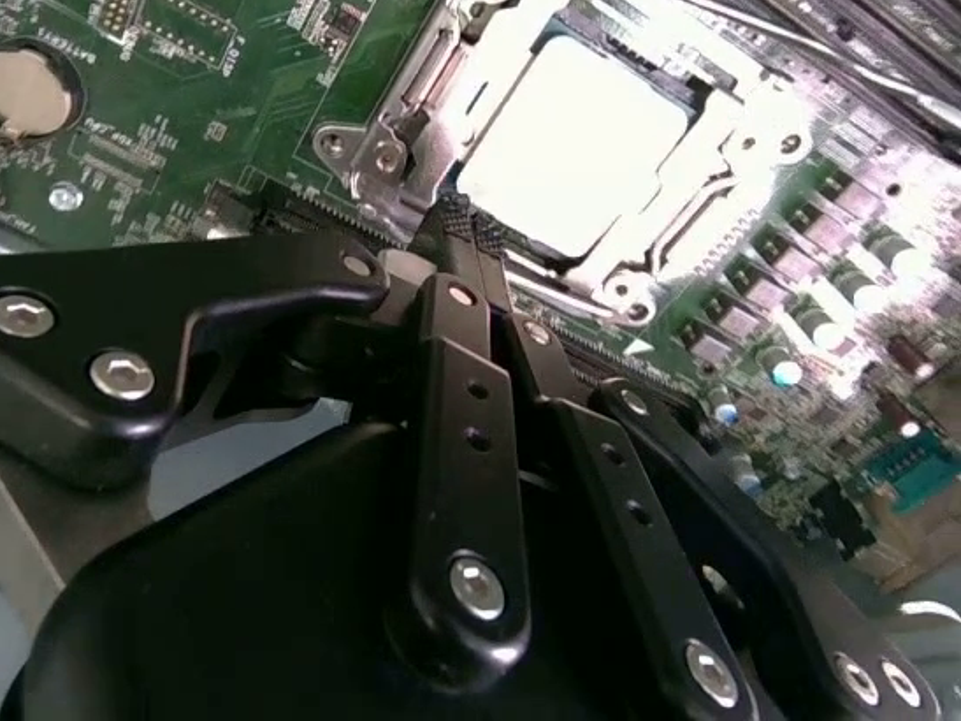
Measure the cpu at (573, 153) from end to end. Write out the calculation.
Actual span ~ 4.4 cm
Edges: (522, 232), (629, 69)
Span in pixels = sqrt((629 - 522)**2 + (232 - 69)**2) = 195 px
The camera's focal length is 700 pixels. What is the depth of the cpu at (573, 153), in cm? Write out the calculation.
Depth = focal length * actual span / span in pixels = 700 * 4.4 / 195 = 15.8 cm
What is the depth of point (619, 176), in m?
0.162
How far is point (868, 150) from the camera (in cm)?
16.6
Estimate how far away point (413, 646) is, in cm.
6.0
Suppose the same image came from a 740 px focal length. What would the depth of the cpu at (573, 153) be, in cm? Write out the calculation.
Depth = focal length * actual span / span in pixels = 740 * 4.4 / 195 = 16.7 cm
